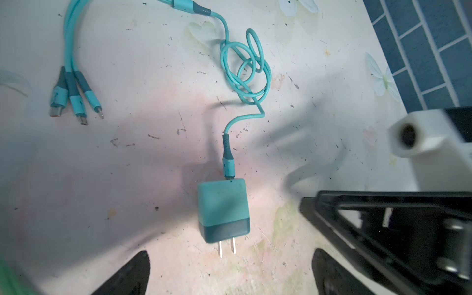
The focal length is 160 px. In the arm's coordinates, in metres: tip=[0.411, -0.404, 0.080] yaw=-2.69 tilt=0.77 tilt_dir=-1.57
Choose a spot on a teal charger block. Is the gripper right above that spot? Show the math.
Teal charger block: pixel (223, 208)
Spot straight below the gripper: (208, 241)
Offset right in the picture ≈ 0.011 m
Offset up in the picture ≈ 0.023 m
Picture right, in the arm's axes = (cos(yaw), sin(yaw)) = (cos(-2.69), sin(-2.69)) = (-0.900, -0.436)
Picture up, in the arm's axes = (-sin(yaw), cos(yaw)) = (0.436, -0.900)
Move = offset right × picture right + offset up × picture up = 0.011 × (-0.900, -0.436) + 0.023 × (0.436, -0.900) = (0.000, -0.025) m
Goal = tip + move = (0.411, -0.404) + (0.000, -0.025) = (0.411, -0.429) m
Length of the move = √(0.000² + (-0.025)²) = 0.025 m
Lined up (within 0.02 m)? 0.025 ≥ 0.02, so no
